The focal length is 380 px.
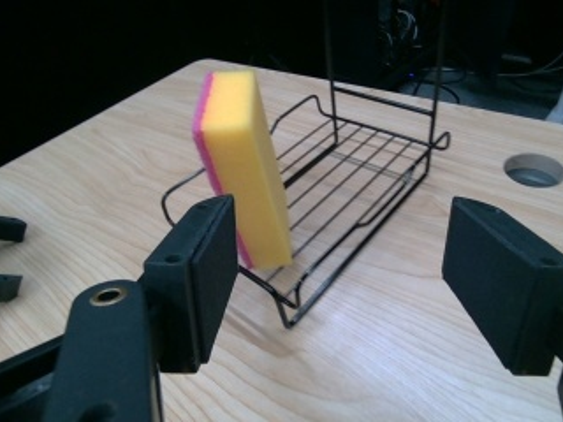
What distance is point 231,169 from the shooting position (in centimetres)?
19.7

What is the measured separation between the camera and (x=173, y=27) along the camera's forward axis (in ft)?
3.165

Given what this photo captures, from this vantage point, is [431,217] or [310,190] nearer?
[431,217]

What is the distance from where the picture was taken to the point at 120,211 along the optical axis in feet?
1.297

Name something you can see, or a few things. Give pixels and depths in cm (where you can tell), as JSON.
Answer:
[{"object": "sponge", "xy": [247, 167], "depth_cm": 19.7}, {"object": "rack", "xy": [417, 176]}]

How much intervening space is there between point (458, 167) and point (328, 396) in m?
0.235

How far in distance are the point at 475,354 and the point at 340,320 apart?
8.5 centimetres

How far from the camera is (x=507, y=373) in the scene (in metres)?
0.208

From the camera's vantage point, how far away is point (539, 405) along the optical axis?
19.3 cm

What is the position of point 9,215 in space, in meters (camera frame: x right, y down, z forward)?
(-0.288, 0.005, 0.428)

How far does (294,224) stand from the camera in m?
0.329

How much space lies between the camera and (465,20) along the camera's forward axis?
145.8 cm

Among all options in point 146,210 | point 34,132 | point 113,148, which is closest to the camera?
point 146,210

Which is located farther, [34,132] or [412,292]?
[34,132]

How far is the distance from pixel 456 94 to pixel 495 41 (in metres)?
0.368

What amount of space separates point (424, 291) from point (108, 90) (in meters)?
0.815

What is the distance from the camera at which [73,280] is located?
0.337 meters

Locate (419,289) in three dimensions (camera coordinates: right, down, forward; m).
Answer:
(0.097, 0.055, 0.260)
